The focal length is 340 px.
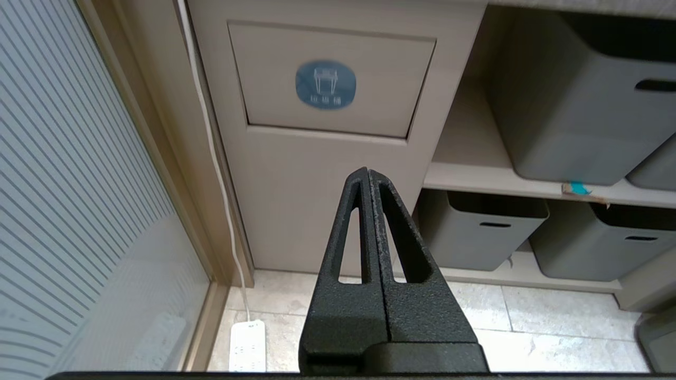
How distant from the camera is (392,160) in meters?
0.688

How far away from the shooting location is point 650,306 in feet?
3.387

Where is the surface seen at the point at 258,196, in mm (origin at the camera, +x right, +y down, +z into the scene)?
(-182, 5, 795)

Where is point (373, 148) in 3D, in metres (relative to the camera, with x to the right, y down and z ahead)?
(0.068, -0.088, 0.668)

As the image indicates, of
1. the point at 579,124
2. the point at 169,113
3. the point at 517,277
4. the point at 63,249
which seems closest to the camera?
the point at 63,249

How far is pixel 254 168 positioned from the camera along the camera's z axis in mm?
722

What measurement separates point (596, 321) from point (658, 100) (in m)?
0.750

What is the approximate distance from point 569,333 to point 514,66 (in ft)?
2.576

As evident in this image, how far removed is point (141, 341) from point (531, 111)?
88.0 cm

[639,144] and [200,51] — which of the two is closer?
[200,51]

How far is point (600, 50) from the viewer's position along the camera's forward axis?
588mm

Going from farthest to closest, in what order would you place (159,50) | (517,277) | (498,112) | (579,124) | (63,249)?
(517,277), (498,112), (579,124), (159,50), (63,249)

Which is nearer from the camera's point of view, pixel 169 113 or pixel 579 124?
pixel 169 113

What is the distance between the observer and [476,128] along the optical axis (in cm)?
89.1

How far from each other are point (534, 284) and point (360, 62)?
0.943 m

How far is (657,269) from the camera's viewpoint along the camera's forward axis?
96.6 centimetres

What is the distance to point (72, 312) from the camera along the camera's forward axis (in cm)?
43.1

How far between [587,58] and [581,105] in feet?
0.274

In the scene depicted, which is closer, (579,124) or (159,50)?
(159,50)

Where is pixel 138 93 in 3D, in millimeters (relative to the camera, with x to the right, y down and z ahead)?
(-285, -143, 491)

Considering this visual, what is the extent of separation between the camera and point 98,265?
473 mm

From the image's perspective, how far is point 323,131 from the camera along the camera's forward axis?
65.8 centimetres

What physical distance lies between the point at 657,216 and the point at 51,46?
1.344m
